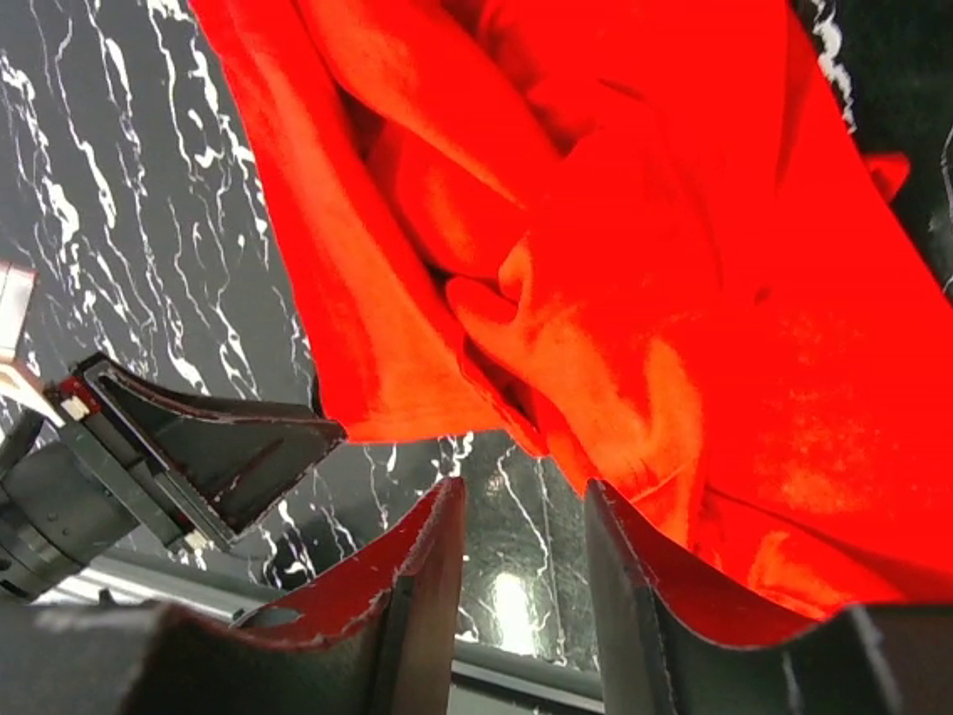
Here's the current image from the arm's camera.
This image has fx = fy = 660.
1. Does the red cloth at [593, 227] lie closer than 6.1 cm to the tips of the claw?
no
